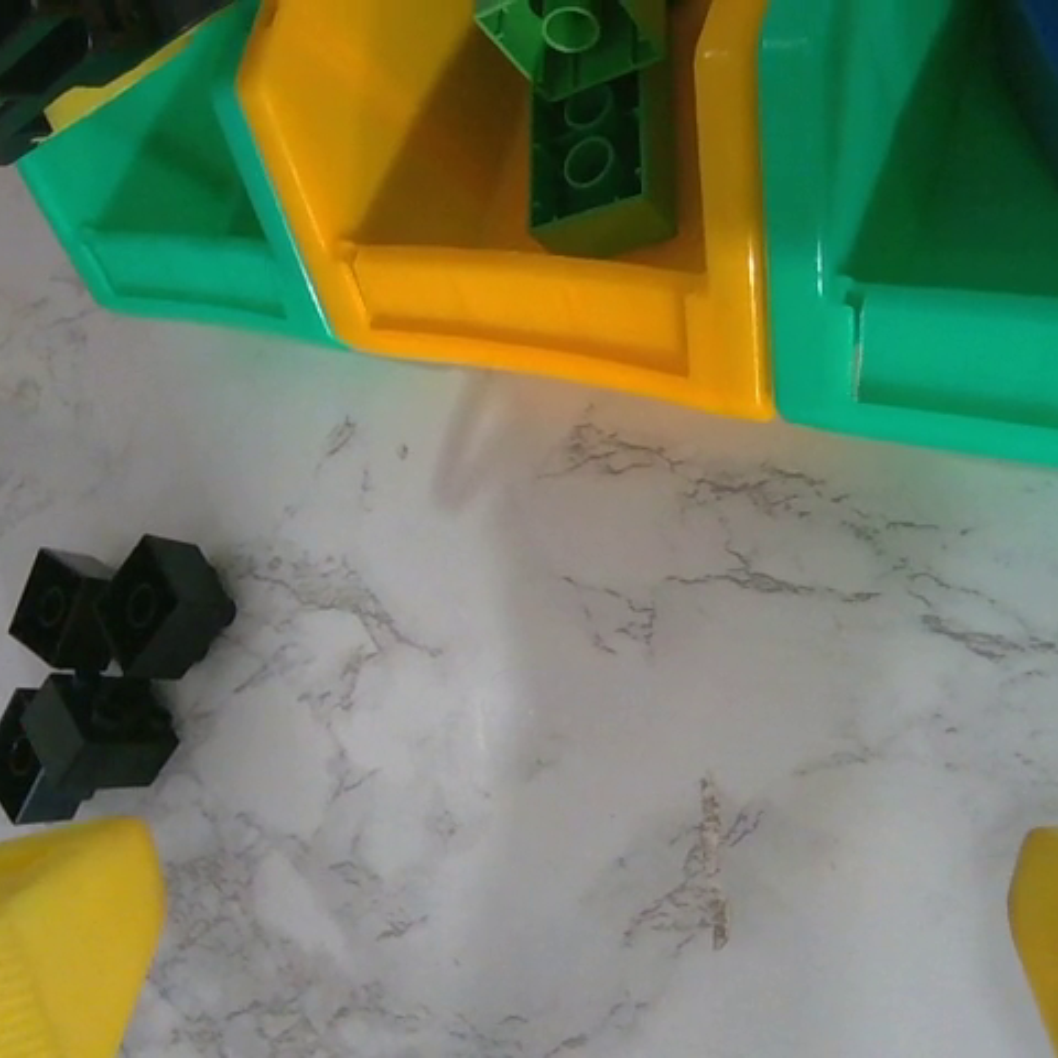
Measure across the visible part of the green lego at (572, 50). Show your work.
Actual size ≈ 3.8 cm
Opposite edges: (501, 50), (666, 50)
Size in pixels = 666 - 501 = 165 px
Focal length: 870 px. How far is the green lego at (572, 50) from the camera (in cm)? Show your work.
Distance = focal length · actual size / size in pixels = 870 · 3.8 / 165 = 20.0 cm
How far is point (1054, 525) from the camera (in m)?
0.17
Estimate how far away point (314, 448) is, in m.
0.27
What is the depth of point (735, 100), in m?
0.13
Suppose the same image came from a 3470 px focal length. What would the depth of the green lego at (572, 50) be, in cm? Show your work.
Distance = focal length · actual size / size in pixels = 3470 · 3.8 / 165 = 79.9 cm
